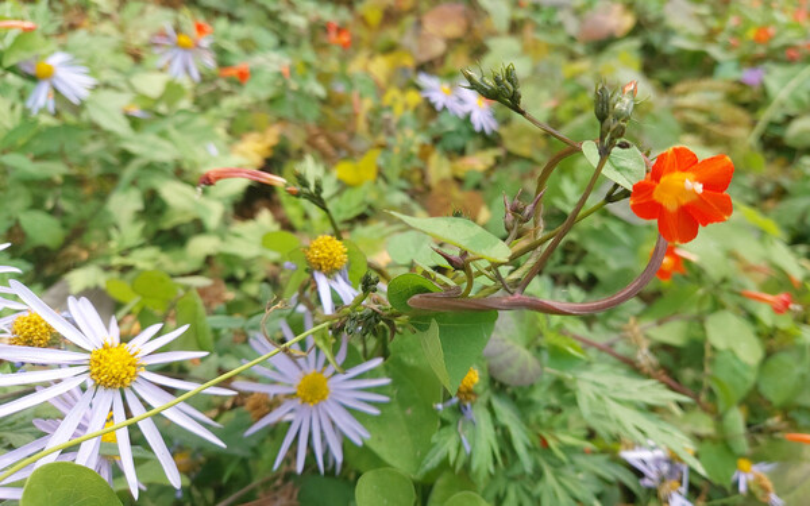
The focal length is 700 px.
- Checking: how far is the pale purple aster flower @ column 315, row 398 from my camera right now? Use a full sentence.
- Along the camera's viewing axis, the pale purple aster flower @ column 315, row 398 is 16 centimeters out.
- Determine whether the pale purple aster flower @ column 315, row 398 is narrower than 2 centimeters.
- nope
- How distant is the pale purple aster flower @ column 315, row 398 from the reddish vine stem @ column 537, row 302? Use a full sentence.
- A straight line from the reddish vine stem @ column 537, row 302 to the pale purple aster flower @ column 315, row 398 would be 6 centimeters long.
